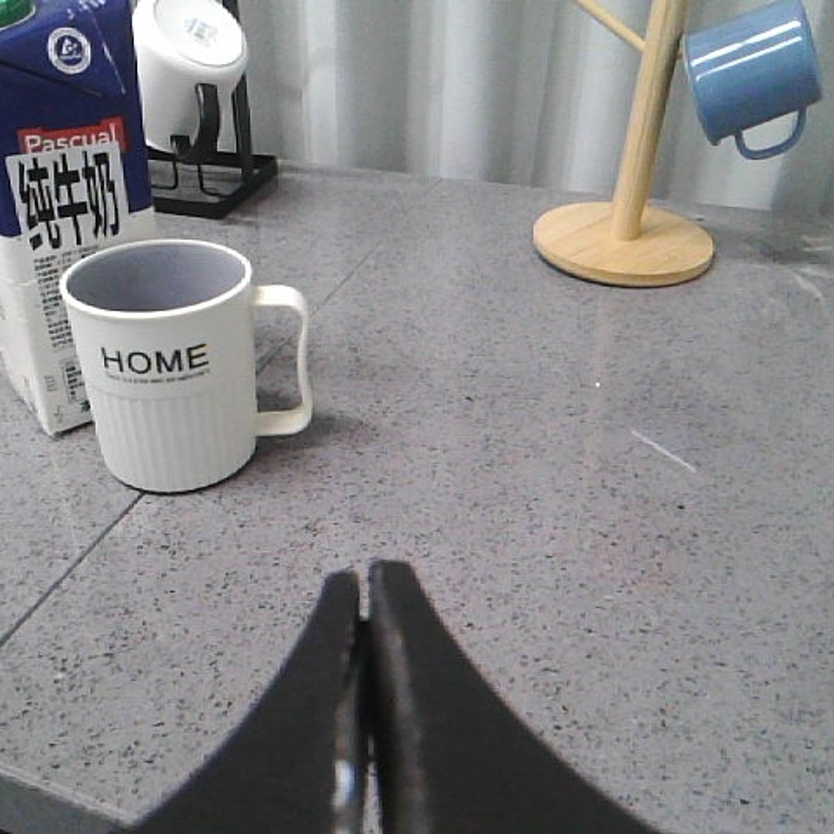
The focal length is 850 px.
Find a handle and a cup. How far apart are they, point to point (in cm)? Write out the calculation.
Handle: at (273, 424), depth ≈ 42.1 cm
Cup: at (204, 417), depth ≈ 38.0 cm
Difference across the image ≈ 2.7 cm
Depth difference = 42.1 − 38.0 = 4.1 cm
Total distance = √(difference across the image² + depth difference²) = √(2.7² + 4.1²) = 4.9 cm
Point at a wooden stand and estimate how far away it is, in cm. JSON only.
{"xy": [624, 242], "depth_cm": 61.9}
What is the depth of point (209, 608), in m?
0.340
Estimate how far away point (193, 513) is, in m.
0.388
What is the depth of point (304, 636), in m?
0.094
